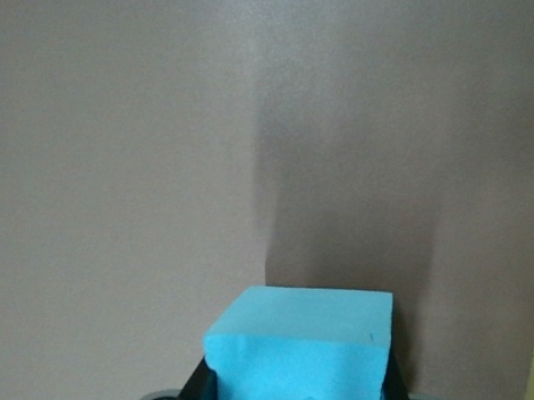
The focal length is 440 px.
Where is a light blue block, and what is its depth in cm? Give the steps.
Position in the image: (298, 355)
Opposite edges: (218, 385), (380, 389)
Span in pixels = √((380 − 218)² + (389 − 385)²) = 162 px
Actual span ≈ 5.0 cm
Distance from the camera = focal length × actual span ÷ span in pixels = 440 × 5.0 ÷ 162 = 13.6 cm
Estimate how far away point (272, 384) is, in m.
0.134
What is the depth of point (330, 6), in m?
0.182
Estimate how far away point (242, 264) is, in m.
0.202
